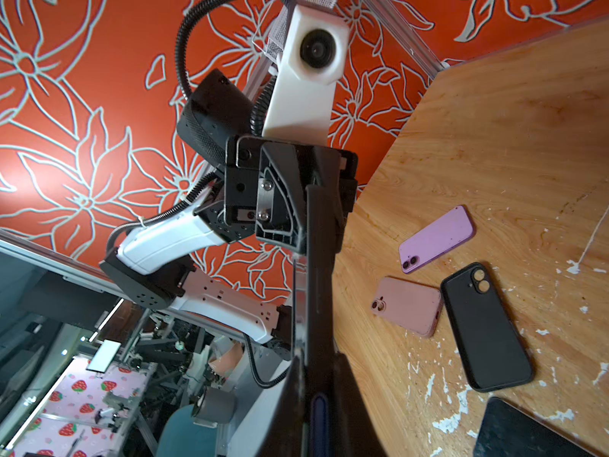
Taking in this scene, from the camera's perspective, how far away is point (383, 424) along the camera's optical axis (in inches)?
15.47

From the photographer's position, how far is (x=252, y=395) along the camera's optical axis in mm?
802

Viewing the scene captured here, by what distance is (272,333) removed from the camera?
0.512 m

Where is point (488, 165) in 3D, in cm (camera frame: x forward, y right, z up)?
(43.3, 32.9, 10.5)

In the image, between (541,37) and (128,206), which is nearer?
(541,37)

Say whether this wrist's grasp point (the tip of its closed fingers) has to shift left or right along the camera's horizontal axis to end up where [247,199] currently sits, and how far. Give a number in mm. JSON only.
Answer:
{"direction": "left", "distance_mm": 46}

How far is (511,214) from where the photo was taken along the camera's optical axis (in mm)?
361

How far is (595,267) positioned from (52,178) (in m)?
1.056

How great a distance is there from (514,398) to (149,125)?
0.869 m

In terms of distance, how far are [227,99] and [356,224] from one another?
561mm

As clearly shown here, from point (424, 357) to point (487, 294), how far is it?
127 mm

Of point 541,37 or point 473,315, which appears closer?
point 473,315

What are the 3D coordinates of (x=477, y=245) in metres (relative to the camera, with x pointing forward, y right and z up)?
(0.386, 0.274, -0.025)

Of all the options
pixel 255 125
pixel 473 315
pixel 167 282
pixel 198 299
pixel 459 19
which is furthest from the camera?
pixel 459 19

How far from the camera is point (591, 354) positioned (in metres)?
0.236

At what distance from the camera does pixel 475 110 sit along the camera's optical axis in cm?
52.5

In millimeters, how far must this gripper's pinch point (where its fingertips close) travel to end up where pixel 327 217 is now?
57

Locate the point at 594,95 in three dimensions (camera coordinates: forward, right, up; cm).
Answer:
(33.2, 41.2, 17.6)

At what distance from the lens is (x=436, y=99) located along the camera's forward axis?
673 millimetres

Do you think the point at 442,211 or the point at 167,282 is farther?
the point at 442,211

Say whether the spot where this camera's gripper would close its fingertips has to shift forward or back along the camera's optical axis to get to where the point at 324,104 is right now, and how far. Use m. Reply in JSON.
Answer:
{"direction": "forward", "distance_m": 0.072}

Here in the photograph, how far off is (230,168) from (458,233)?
15.60 inches

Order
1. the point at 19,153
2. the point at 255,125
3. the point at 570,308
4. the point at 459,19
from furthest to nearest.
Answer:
the point at 19,153
the point at 459,19
the point at 570,308
the point at 255,125

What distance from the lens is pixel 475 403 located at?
30.3 centimetres

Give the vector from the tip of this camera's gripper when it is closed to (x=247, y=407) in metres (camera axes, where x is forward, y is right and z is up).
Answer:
(0.696, -0.172, -0.450)

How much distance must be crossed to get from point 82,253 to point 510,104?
1.086m

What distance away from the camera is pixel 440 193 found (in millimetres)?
503
